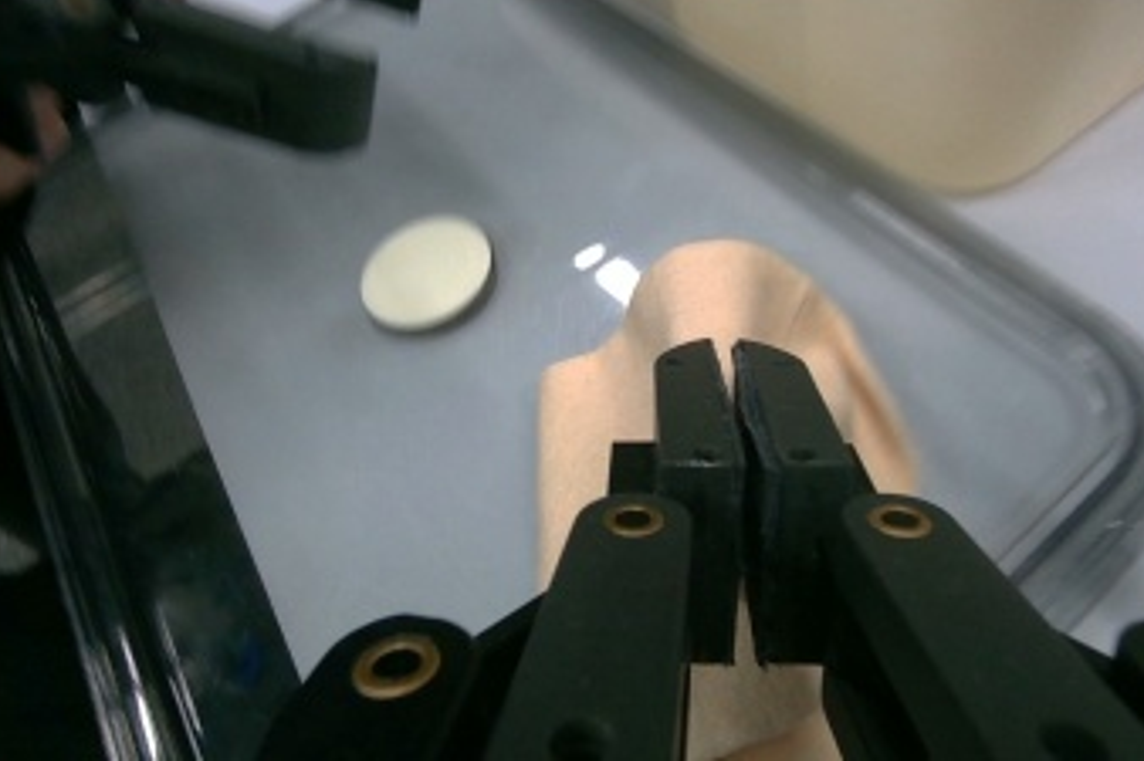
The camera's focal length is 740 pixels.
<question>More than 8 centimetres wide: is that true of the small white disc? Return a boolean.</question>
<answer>False</answer>
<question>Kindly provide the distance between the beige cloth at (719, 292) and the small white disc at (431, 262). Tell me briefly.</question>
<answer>Somewhere around 10.0 centimetres.</answer>
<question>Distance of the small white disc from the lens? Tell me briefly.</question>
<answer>About 19.0 centimetres.</answer>
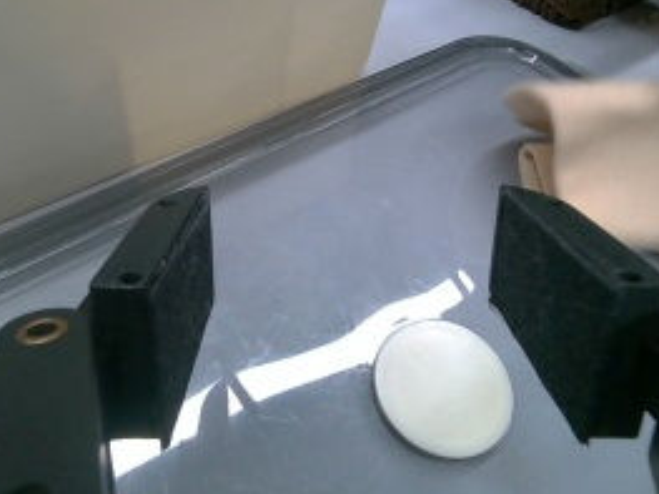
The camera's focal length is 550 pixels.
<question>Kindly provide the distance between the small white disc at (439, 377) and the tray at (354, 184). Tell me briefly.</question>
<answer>Somewhere around 7.1 centimetres.</answer>
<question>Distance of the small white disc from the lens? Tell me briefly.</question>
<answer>About 13.7 centimetres.</answer>
